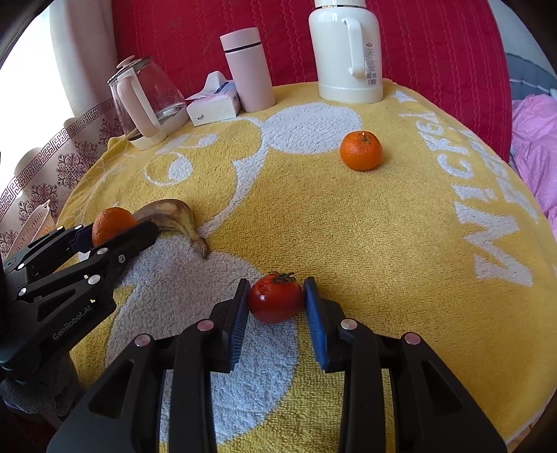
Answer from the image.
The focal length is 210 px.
| nearer to lens (the point at x=356, y=323 / the point at x=126, y=123) | point at x=356, y=323 |
| nearer to lens (the point at x=158, y=178 / the point at x=437, y=350) | point at x=437, y=350 |
| nearer to lens (the point at x=384, y=156 / the point at x=261, y=381) | point at x=261, y=381 |
| distance between the point at x=126, y=123 and the point at x=365, y=215 (centimetres) | 47 |
| point-to-point distance the point at x=356, y=323–the point at x=437, y=350 (centimetres) | 6 |
| the point at x=365, y=215 camera depth (centimetres) | 15 |
